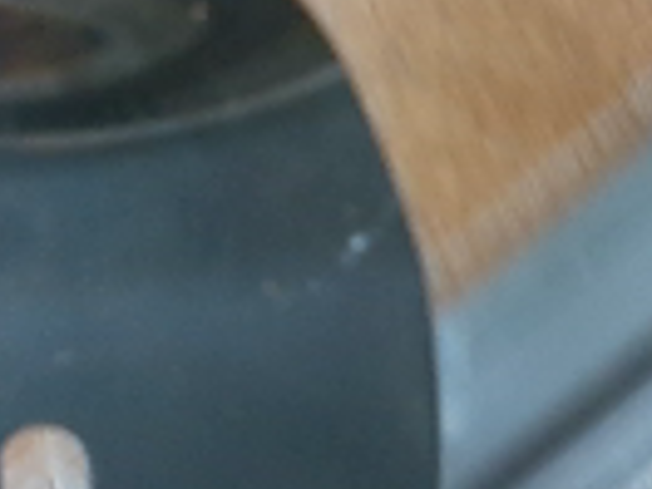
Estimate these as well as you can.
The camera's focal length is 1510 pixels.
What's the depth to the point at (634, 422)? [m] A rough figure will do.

0.21 meters.

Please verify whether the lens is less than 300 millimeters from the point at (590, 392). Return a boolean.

True

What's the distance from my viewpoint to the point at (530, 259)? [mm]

219 millimeters.

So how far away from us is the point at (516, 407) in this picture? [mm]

218 millimeters.

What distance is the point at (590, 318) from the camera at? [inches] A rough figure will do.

9 inches.

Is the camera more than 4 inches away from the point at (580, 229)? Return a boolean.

True

